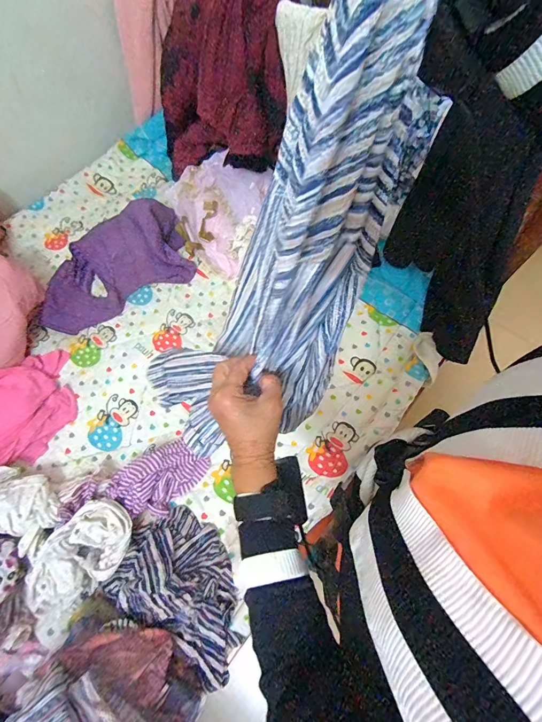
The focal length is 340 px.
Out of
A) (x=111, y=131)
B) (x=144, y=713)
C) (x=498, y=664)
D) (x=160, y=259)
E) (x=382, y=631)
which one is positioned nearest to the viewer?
(x=498, y=664)

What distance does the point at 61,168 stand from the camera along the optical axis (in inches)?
46.06

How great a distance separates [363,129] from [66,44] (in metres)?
1.325

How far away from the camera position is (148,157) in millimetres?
1201

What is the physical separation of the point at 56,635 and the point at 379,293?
1.134 meters

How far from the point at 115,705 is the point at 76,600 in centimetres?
24.2

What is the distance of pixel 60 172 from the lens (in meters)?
1.171

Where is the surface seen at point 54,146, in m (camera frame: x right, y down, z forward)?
(-0.719, -0.712, 1.134)

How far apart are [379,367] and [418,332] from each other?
0.506ft

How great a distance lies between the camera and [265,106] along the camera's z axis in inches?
35.67

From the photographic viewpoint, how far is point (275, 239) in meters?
0.288

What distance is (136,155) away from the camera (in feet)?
3.938

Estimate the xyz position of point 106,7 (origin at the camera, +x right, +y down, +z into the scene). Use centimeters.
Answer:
(-46.7, -100.4, 96.9)

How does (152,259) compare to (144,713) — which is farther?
(152,259)

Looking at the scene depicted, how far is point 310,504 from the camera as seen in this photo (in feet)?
2.607

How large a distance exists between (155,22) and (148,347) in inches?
36.94

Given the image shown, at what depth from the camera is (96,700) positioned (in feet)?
1.726

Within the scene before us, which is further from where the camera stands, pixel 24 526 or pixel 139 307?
pixel 139 307

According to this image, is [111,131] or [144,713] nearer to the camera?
[144,713]

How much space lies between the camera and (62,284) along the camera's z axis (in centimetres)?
102.9

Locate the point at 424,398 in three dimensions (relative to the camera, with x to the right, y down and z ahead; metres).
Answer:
(0.377, 0.093, 0.842)

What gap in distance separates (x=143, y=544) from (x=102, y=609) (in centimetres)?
12.8

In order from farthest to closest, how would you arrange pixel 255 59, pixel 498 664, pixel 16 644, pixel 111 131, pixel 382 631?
pixel 111 131 > pixel 255 59 > pixel 16 644 > pixel 382 631 > pixel 498 664
